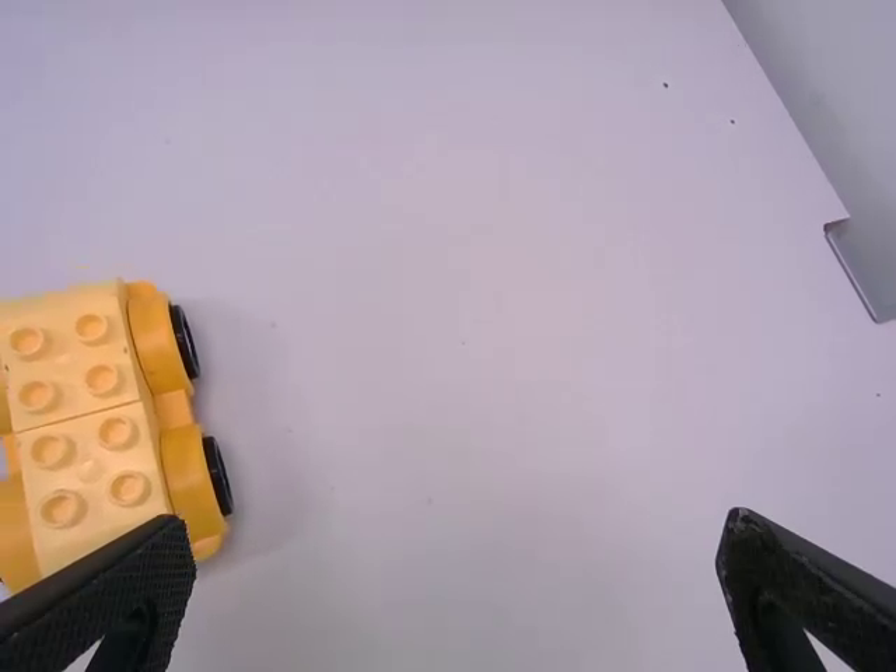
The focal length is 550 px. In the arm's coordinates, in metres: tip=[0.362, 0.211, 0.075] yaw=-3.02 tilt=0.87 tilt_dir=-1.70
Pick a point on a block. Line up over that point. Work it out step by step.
Block: at (91, 468)
Where the gripper would land: (366, 555)
Gap right in the image ≈ -0.081 m
Gap up in the image ≈ 0.021 m
Image right, in the arm's axes = (cos(yaw), sin(yaw)) = (cos(-3.02), sin(-3.02)) = (-0.993, -0.121)
Image up, in the arm's axes = (-sin(yaw), cos(yaw)) = (0.121, -0.993)
Move = gap right × image right + gap up × image up = -0.081 × (-0.993, -0.121) + 0.021 × (0.121, -0.993) = (0.083, -0.011) m
Goal = tip + move = (0.362, 0.211) + (0.083, -0.011) = (0.445, 0.200) m
Distance to move = √(0.083² + (-0.011)²) = 0.084 m
Lined up before moving (within 0.02 m)? 0.084 ≥ 0.02, so no
